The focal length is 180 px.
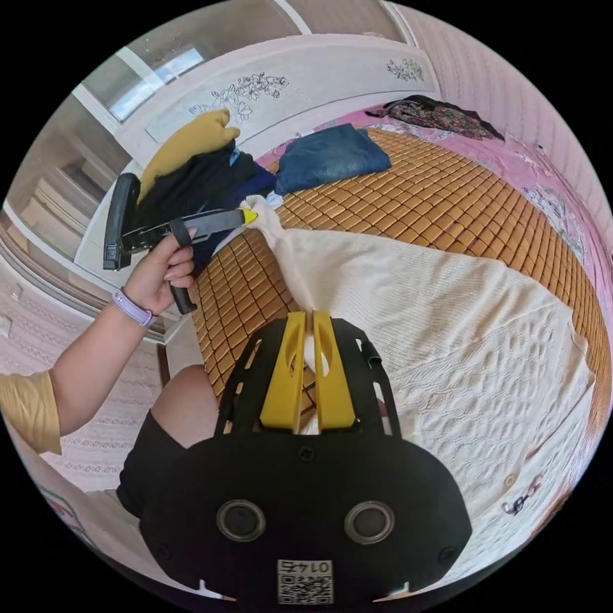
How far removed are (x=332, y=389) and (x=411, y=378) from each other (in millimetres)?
154

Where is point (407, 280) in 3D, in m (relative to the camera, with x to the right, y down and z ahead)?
(0.131, -0.044, 0.209)

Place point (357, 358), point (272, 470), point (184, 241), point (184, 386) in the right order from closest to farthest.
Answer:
point (272, 470), point (357, 358), point (184, 241), point (184, 386)

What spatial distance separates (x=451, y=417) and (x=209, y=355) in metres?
0.373

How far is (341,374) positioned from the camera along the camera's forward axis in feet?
0.247

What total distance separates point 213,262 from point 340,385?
41.0 centimetres

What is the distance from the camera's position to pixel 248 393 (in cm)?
6.7

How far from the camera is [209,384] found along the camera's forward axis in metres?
0.269

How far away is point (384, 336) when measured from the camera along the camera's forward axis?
197mm

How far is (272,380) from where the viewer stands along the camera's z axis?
7.3cm

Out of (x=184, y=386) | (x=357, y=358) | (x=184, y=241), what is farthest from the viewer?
(x=184, y=386)

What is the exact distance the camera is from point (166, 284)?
20.8 cm

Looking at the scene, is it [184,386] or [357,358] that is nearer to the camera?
[357,358]

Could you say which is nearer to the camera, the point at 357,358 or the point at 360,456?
the point at 360,456

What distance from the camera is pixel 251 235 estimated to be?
1.154 feet

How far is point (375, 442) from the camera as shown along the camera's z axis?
4.5cm

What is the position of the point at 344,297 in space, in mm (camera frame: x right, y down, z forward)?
(47, -22, 219)

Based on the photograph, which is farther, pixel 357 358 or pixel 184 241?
pixel 184 241

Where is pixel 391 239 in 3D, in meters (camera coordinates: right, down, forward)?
(0.121, -0.107, 0.227)

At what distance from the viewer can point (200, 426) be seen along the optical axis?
0.228m

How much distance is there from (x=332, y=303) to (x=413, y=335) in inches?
4.18

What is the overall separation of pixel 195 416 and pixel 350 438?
300 millimetres

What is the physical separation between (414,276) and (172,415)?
425 millimetres
